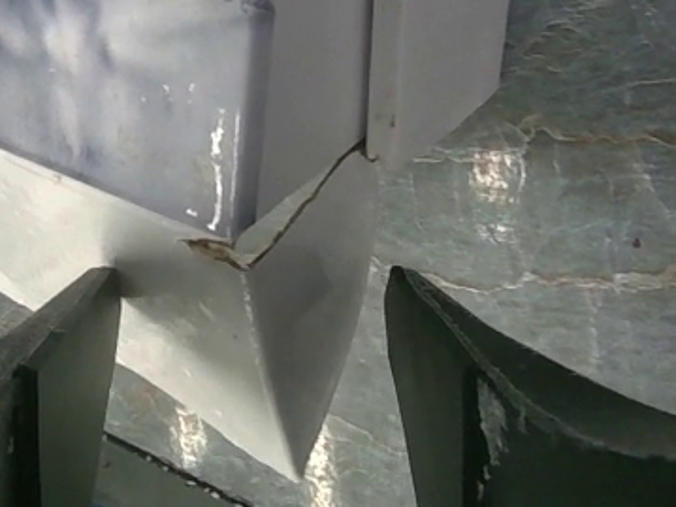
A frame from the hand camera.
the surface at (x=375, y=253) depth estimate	23 cm
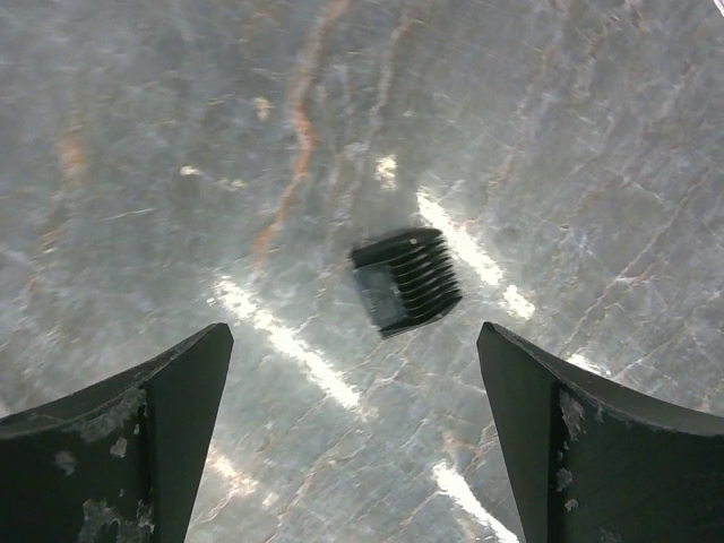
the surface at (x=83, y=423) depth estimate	7 cm
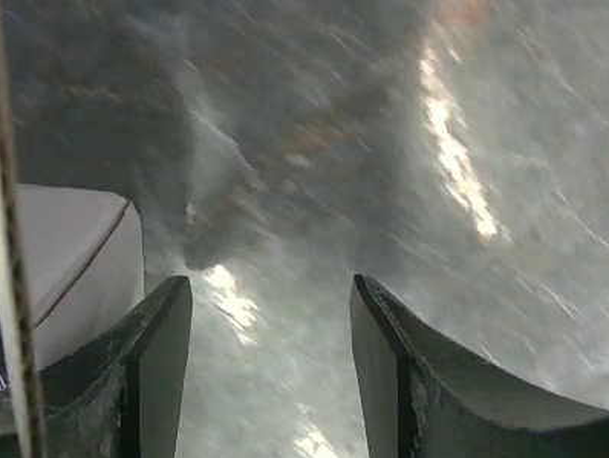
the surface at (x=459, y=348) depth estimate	10 cm
